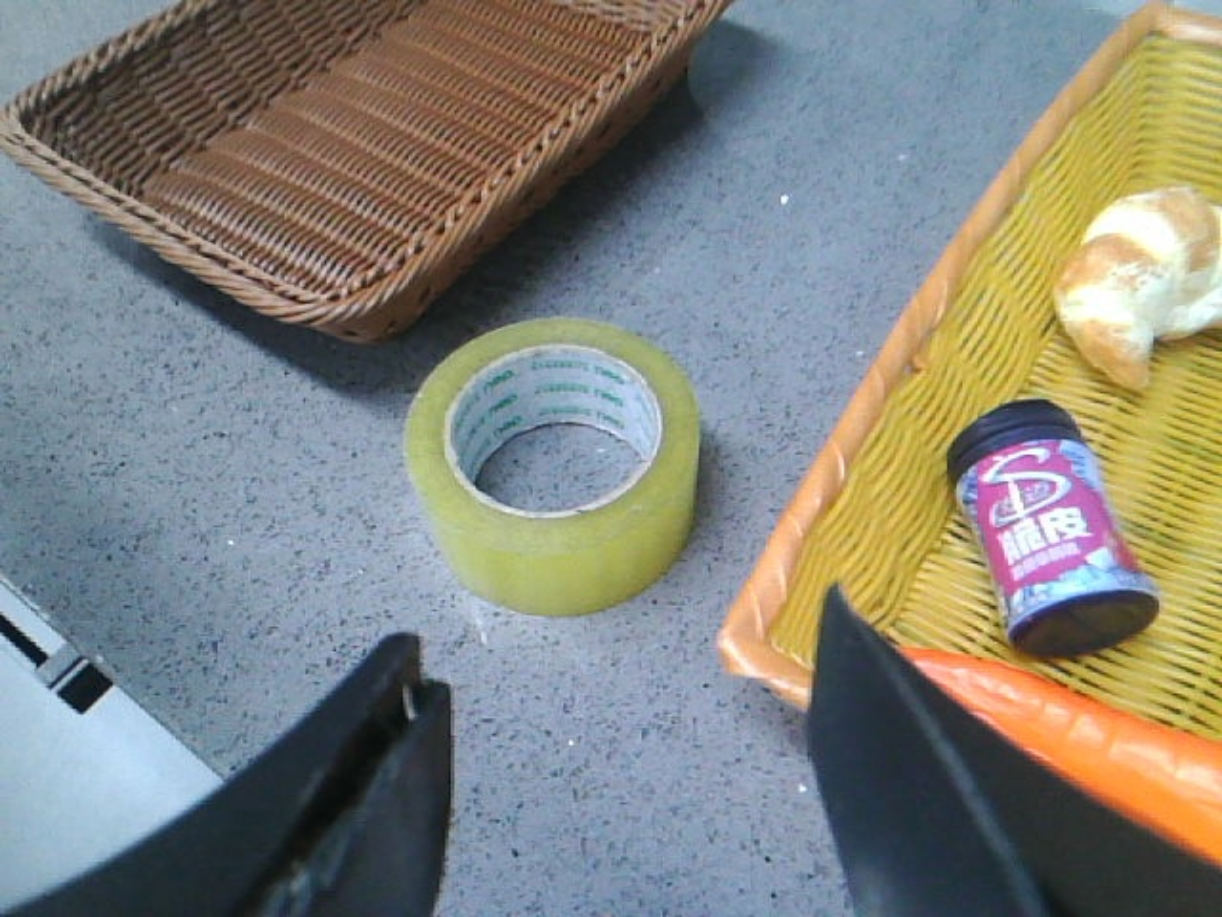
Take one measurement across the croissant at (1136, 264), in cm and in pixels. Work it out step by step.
Physical size ≈ 6.2 cm
Opposite edges: (1096, 215), (1192, 332)
Apparent size = sqrt((1192 - 1096)^2 + (332 - 215)^2) = 151 px
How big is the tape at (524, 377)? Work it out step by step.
Physical size ≈ 11.8 cm
Opposite edges: (551, 319), (551, 614)
Apparent size = 614 - 319 = 295 px
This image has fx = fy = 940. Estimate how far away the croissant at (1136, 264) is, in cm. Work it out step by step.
Distance = focal length * physical size / apparent size = 940 * 6.2 / 151 = 38.6 cm
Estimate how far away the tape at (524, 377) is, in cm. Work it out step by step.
Distance = focal length * physical size / apparent size = 940 * 11.8 / 295 = 37.6 cm
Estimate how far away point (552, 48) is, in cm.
56.4
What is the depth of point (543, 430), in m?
0.413
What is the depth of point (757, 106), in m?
0.545
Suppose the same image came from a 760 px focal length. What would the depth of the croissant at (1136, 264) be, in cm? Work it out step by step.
Distance = focal length * physical size / apparent size = 760 * 6.2 / 151 = 31.2 cm
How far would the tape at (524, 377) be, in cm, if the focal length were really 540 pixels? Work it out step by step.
Distance = focal length * physical size / apparent size = 540 * 11.8 / 295 = 21.6 cm
